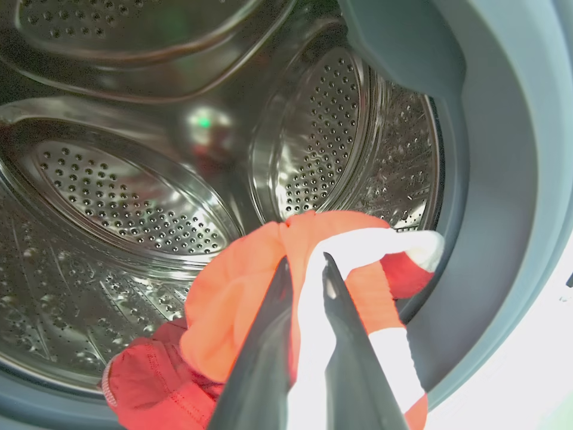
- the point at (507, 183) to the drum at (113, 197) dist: 43.1cm
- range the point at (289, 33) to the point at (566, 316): 35.4cm
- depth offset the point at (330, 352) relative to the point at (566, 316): -8.0cm
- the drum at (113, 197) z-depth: 40.2cm
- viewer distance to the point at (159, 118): 36.8cm
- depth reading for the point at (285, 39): 33.1cm
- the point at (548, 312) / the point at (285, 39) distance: 34.7cm
